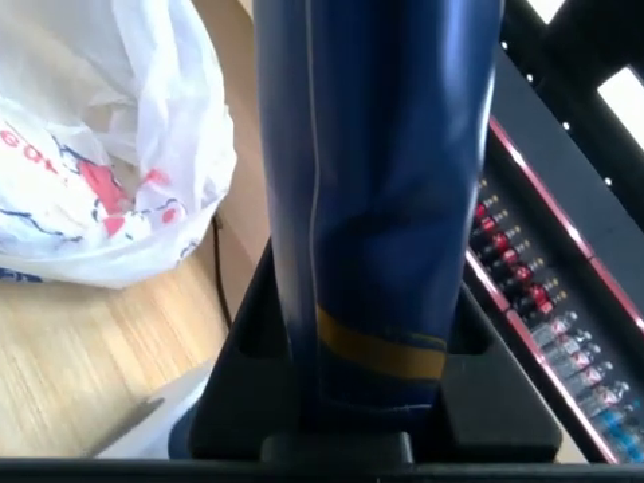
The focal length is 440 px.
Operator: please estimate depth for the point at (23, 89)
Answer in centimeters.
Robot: 31
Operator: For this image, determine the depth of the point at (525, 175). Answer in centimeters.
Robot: 183
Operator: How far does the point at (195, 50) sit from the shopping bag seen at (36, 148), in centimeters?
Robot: 14
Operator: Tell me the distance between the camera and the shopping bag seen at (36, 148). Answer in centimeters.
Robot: 27
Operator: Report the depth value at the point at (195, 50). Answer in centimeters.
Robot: 35
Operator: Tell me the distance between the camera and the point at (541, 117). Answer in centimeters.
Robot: 191
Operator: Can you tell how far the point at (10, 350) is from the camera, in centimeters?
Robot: 18
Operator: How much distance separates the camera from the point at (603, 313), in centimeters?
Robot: 177
